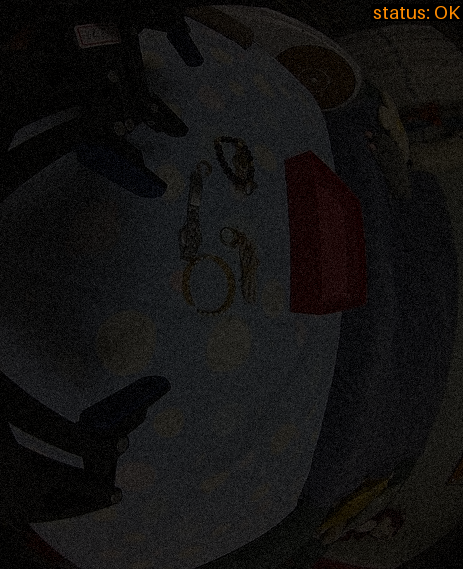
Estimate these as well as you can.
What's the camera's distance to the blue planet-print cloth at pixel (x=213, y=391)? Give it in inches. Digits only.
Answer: 8.2
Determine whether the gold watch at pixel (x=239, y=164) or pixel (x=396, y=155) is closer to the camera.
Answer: gold watch at pixel (x=239, y=164)
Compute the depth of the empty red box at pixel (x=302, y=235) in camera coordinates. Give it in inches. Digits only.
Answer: 11.1
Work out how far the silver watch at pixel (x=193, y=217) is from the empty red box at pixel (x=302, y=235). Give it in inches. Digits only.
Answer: 6.2
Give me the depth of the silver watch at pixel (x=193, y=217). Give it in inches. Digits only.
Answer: 7.6
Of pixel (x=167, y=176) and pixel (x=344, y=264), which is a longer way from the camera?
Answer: pixel (x=344, y=264)
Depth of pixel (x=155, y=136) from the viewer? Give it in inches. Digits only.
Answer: 6.5
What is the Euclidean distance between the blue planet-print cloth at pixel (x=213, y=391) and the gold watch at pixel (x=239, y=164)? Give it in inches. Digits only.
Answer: 10.1
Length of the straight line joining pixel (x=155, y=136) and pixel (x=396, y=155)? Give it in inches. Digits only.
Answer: 50.7
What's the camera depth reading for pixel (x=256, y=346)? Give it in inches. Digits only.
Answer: 9.9
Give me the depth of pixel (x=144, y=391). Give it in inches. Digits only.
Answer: 3.6
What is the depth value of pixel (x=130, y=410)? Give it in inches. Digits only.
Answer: 2.8
